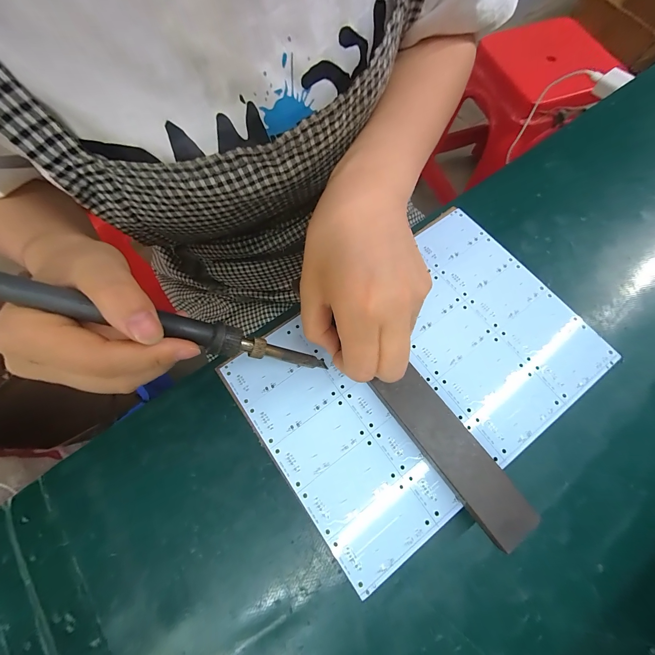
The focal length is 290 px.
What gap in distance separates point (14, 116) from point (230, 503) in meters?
0.24

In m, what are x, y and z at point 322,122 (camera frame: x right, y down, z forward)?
(-0.003, -0.114, 0.161)

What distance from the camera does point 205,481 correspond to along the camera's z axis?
0.20 meters

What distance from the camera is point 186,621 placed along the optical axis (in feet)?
0.58

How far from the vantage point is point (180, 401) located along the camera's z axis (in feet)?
0.73

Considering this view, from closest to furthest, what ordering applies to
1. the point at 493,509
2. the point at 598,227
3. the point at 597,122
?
the point at 493,509 < the point at 598,227 < the point at 597,122

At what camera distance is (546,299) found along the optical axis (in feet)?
0.74

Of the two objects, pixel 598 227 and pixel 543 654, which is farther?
pixel 598 227

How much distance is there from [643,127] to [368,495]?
467mm

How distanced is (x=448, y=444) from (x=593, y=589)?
13.3 centimetres

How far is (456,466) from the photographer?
0.567 ft

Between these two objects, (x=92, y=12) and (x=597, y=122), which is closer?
(x=92, y=12)

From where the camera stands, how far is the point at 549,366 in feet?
0.68

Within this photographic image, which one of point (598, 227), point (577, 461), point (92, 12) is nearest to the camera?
point (92, 12)

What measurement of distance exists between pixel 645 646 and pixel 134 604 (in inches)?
12.24

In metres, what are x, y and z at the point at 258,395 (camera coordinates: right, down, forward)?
(-0.049, 0.048, 0.205)

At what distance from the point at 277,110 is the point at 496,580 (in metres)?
0.31

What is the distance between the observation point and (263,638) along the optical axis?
0.18 meters

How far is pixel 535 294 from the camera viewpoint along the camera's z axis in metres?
0.23

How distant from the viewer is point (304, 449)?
0.631ft

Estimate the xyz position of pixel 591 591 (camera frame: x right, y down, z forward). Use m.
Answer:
(0.166, 0.166, 0.182)

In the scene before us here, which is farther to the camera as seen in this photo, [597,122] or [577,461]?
[597,122]

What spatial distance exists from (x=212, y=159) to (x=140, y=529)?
241 mm
